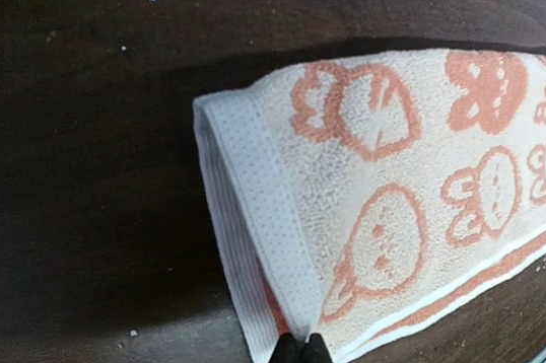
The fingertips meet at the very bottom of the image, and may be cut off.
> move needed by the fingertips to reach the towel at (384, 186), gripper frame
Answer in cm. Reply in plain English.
Approximately 3.3 cm to the right, 2.8 cm up and 5.4 cm forward.
